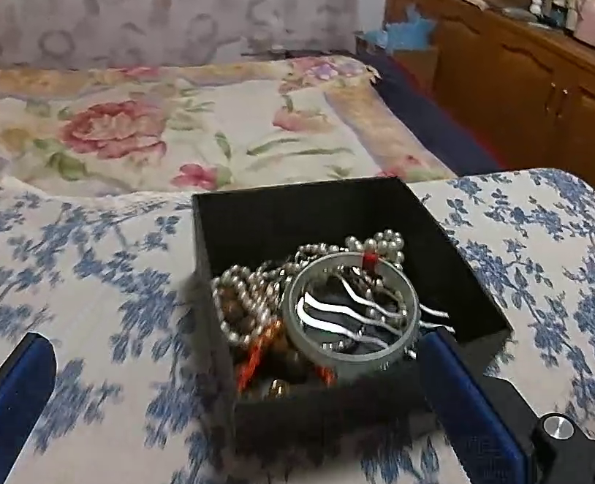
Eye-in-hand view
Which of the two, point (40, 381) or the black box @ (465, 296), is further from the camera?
the black box @ (465, 296)
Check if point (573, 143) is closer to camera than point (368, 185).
no
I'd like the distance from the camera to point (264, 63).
about 128.0 centimeters
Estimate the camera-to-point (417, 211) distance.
about 25.5 centimeters
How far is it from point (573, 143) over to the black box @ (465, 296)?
about 136.8 centimeters
